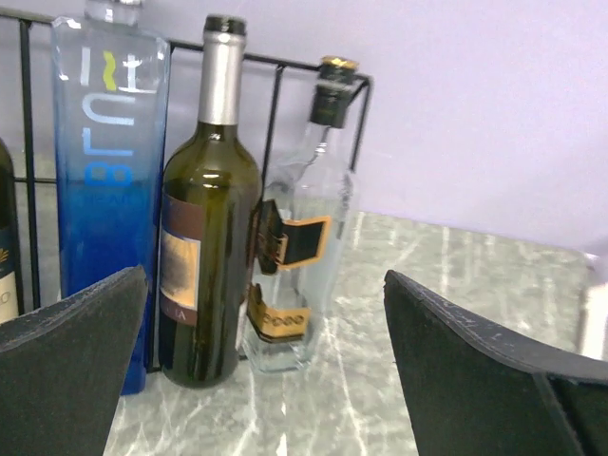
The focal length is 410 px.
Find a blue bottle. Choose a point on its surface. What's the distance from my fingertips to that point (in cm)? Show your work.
Where the fingertips would meet: at (264, 278), depth ≈ 14.9 cm
Blue bottle: at (109, 56), depth ≈ 23.2 cm
Ahead = object depth - fingertip depth = 23.2 - 14.9 = 8.3 cm
Right of the fingertips ≈ -9.2 cm
Down from the fingertips ≈ -11.7 cm
Straight-line distance = √(ahead² + right² + down²) = √(8.3² + (-9.2)² + (-11.7)²) = 17.0 cm
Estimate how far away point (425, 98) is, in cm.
37.9
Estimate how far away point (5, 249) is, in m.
0.255
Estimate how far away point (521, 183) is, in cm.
52.2
